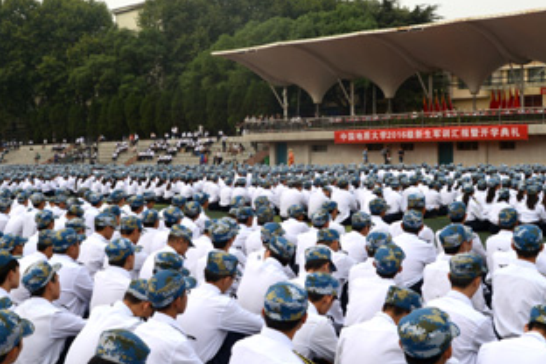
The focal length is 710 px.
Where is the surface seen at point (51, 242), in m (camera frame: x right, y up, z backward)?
(-2.09, -0.57, -6.59)

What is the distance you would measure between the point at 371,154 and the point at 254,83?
35.5ft

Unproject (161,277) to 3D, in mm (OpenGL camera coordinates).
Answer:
(-655, -561, -4126)

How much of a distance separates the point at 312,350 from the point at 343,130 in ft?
99.8

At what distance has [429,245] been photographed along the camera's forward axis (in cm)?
759

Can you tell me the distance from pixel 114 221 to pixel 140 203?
2507 millimetres

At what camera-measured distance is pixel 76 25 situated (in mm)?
51872

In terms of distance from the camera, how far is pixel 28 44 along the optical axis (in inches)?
1983

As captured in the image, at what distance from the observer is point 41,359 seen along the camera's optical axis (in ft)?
15.9

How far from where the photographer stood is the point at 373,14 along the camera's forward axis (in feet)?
145

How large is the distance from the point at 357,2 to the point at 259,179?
30.9m

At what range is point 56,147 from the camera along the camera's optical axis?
4519cm

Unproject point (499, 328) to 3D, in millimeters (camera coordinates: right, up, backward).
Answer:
(1790, -1158, -5655)

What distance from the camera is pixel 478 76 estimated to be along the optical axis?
116 feet

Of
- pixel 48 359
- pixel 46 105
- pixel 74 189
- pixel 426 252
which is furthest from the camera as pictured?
pixel 46 105

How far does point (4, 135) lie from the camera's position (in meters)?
53.2

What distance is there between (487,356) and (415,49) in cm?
3219

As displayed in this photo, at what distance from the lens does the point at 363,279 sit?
5.55 m

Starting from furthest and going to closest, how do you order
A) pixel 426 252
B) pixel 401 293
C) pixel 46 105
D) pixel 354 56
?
1. pixel 46 105
2. pixel 354 56
3. pixel 426 252
4. pixel 401 293

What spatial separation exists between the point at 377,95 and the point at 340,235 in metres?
40.7

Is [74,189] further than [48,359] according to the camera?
Yes

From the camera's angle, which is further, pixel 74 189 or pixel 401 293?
pixel 74 189

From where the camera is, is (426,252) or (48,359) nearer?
(48,359)
